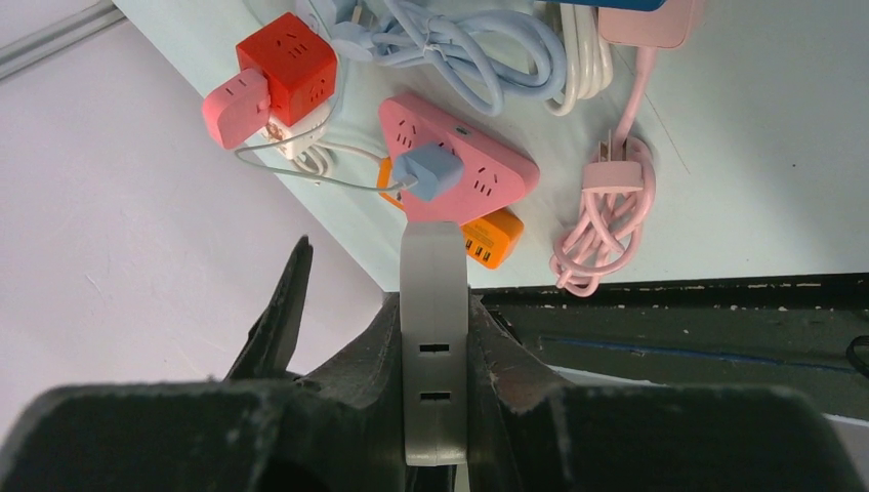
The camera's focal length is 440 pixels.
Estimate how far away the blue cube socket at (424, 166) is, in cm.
36.4
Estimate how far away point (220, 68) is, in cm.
62.6
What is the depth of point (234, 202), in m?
0.85
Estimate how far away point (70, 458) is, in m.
0.03
